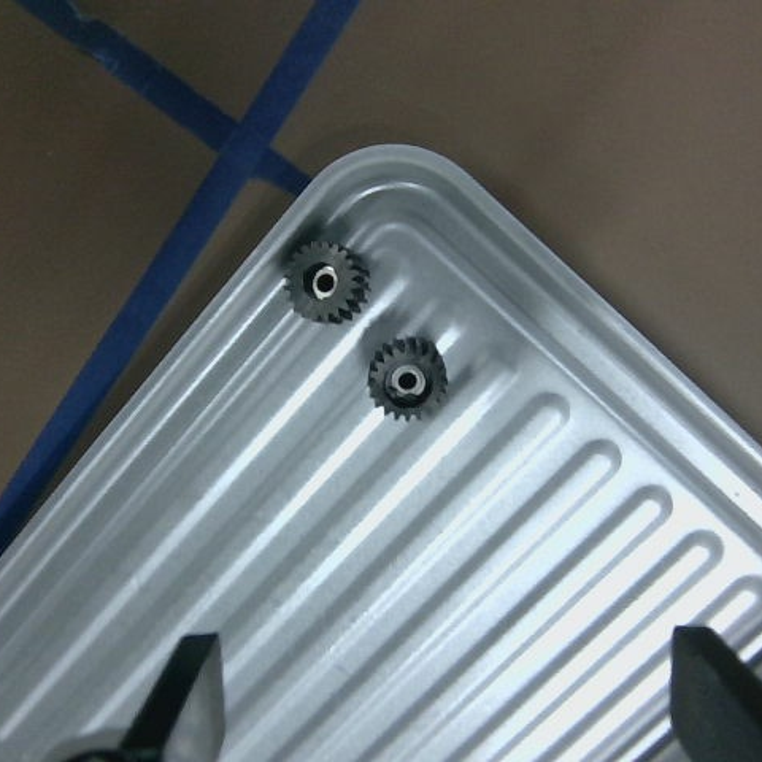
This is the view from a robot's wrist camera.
**Question:** How far must the end effector move forward until its tips are level with the gear seen at x=407, y=380?
**Answer:** 50 millimeters

**Question:** Please check if the fingers are aligned to the gear seen at x=407, y=380 within 30 millimeters.
**Answer:** nope

